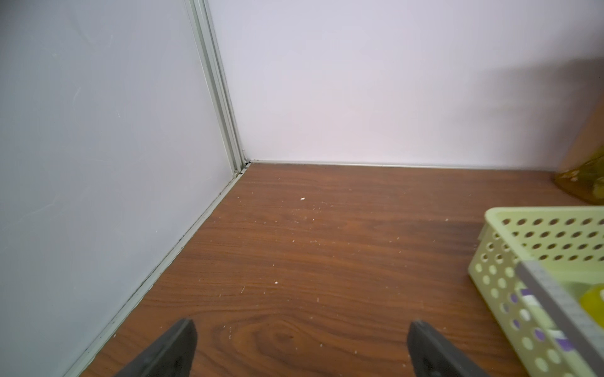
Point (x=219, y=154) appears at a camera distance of 51.5 centimetres.
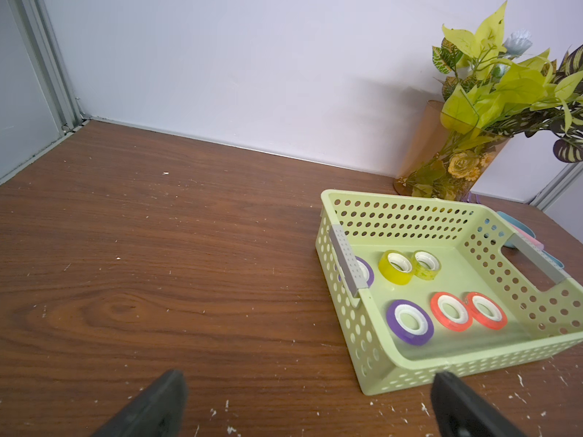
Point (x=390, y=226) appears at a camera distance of 37.2 centimetres.
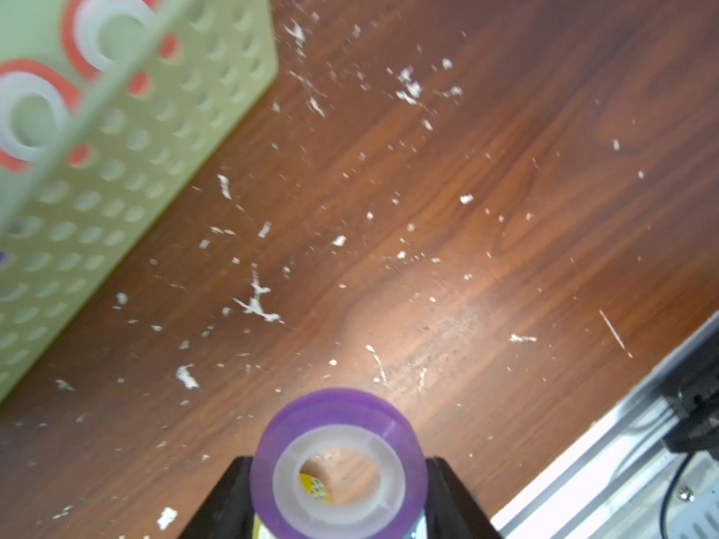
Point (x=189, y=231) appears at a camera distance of 16.9 centimetres.
